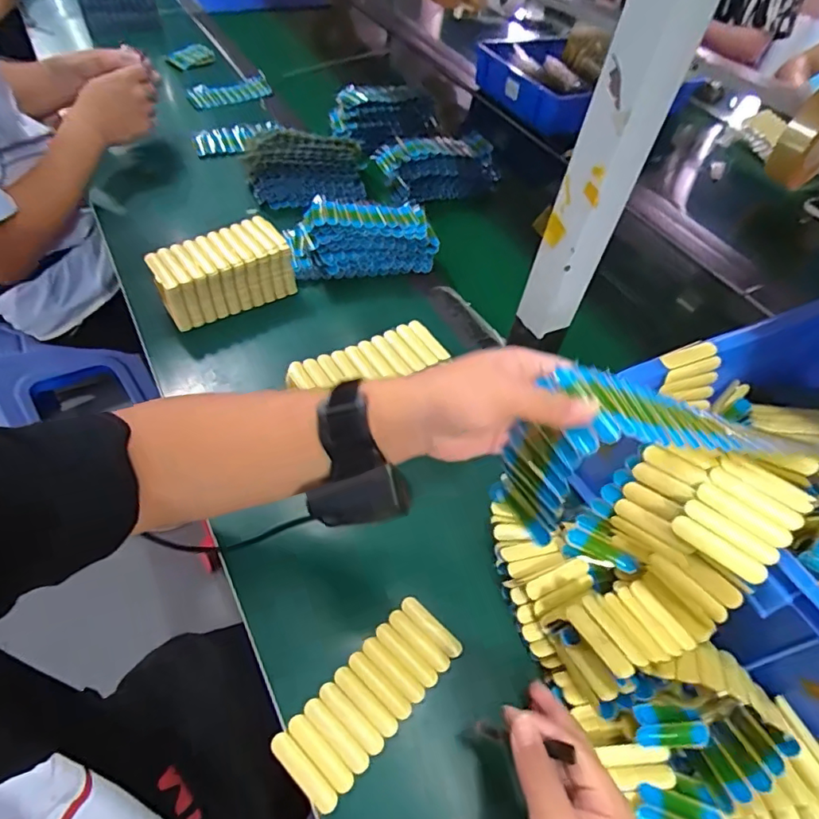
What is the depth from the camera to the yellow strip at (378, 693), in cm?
42.0
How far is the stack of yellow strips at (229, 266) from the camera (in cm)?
65.9
